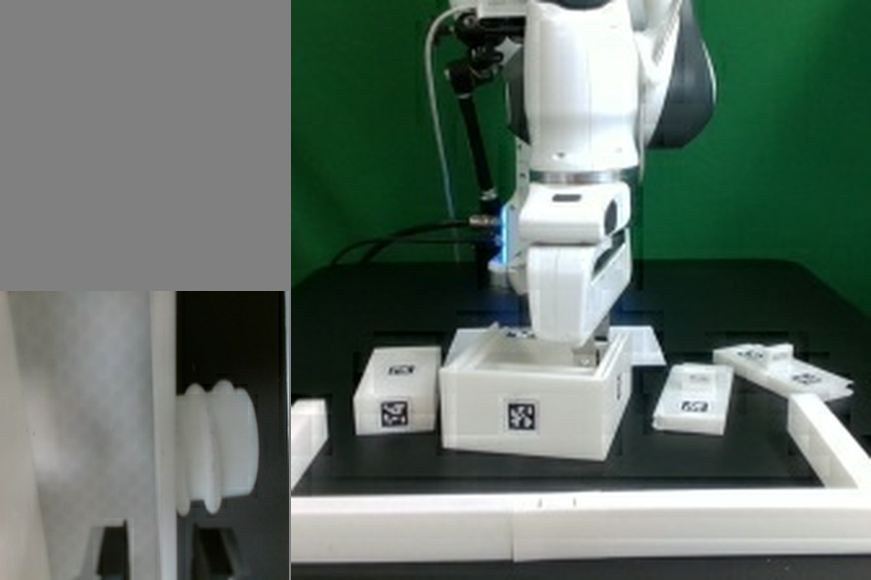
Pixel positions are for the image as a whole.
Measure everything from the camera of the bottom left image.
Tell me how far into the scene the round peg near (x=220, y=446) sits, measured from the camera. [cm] 6.2 cm.
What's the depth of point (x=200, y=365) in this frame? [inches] 3.6 in.
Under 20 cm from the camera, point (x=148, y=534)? Yep.
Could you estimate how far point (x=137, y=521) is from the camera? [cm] 10.6 cm.
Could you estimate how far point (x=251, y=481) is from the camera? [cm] 6.4 cm.
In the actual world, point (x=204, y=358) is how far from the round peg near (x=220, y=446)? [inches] 1.5 in.
